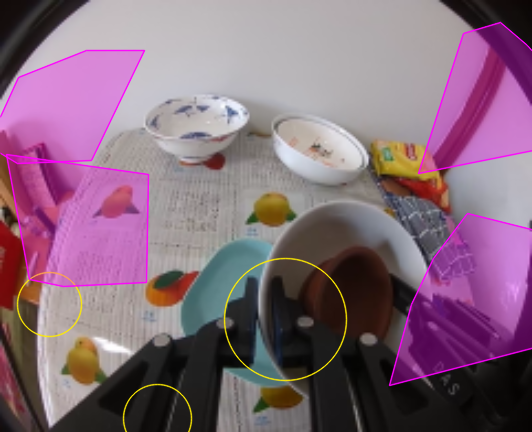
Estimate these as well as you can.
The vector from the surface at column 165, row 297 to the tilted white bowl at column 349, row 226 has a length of 0.206 metres.
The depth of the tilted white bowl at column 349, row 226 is 0.130 metres.
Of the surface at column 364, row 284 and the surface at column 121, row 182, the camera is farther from the surface at column 121, row 182.
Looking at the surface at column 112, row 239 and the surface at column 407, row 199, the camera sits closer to the surface at column 112, row 239.
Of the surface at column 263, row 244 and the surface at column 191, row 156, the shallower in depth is the surface at column 263, row 244.
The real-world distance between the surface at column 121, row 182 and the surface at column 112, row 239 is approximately 0.114 metres.
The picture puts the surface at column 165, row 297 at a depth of 0.210 metres.
